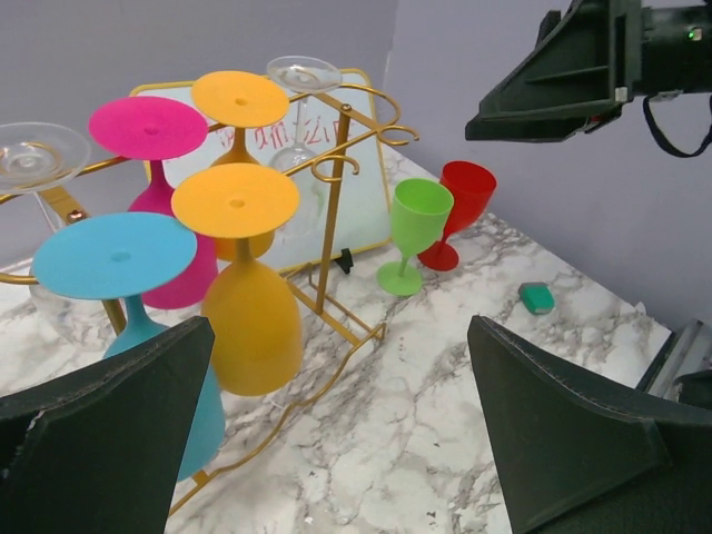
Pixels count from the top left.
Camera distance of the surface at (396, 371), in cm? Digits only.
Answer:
59.1
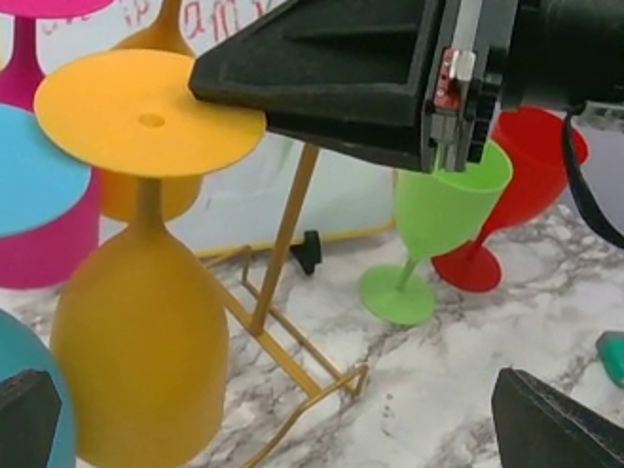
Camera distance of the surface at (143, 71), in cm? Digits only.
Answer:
26.9
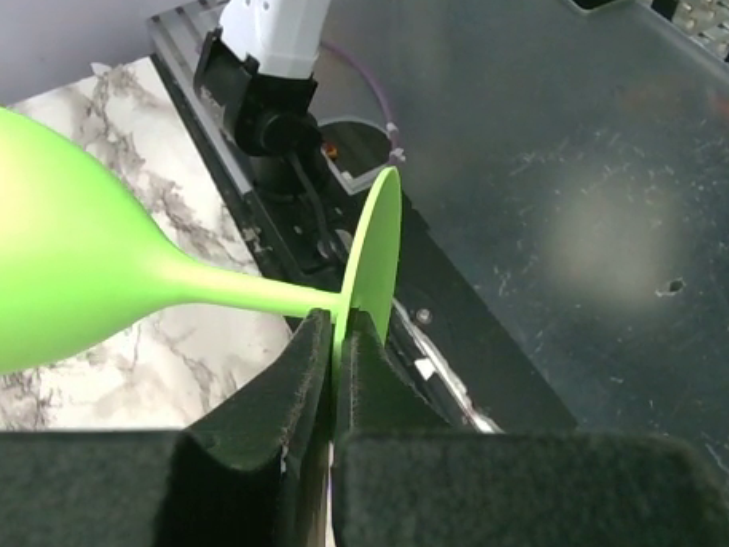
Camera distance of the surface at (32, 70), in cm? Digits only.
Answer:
69.2
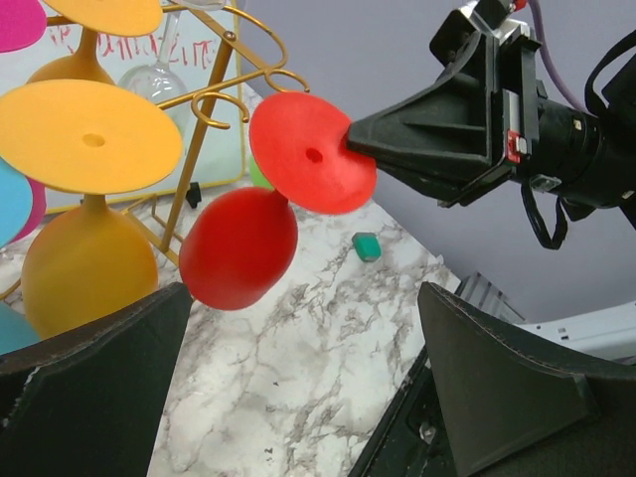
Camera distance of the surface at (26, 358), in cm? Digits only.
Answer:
7.8
